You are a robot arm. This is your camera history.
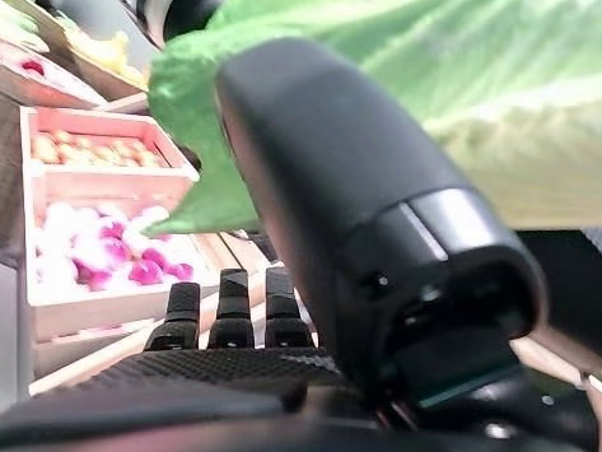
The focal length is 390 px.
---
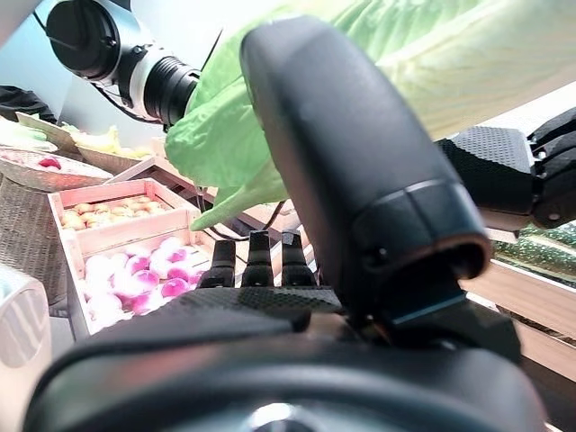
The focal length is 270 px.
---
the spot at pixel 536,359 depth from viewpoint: 35.7 cm
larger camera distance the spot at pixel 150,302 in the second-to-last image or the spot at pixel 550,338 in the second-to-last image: The spot at pixel 150,302 in the second-to-last image
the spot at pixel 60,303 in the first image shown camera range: 46.2 cm
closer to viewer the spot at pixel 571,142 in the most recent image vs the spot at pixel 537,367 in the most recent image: The spot at pixel 571,142 in the most recent image
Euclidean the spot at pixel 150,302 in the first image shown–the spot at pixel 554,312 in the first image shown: 50.5 cm
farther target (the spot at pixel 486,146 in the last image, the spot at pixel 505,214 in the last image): The spot at pixel 486,146 in the last image
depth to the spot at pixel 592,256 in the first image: 17.0 cm
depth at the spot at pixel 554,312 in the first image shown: 17.2 cm
